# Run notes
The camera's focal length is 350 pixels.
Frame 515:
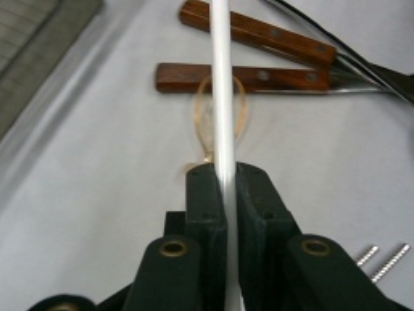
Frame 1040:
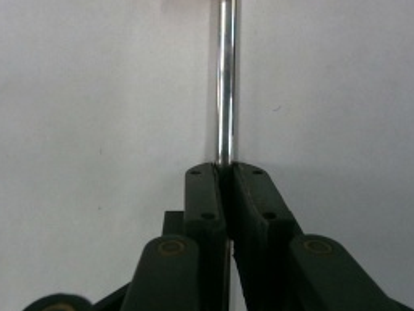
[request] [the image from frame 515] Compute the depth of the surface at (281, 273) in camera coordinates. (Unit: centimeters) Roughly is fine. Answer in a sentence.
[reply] It's 8 centimetres away.
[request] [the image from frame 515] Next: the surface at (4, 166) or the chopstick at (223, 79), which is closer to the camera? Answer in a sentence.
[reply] Pretty sure it's the chopstick at (223, 79).
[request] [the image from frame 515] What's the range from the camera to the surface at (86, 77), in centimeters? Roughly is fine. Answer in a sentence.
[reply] The camera is 21 centimetres from the surface at (86, 77).
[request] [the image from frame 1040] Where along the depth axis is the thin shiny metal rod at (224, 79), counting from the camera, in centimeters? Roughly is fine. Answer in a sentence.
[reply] I'd say 10 centimetres.
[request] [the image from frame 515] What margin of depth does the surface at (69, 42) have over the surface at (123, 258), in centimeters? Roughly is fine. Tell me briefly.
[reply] By about 4 centimetres.
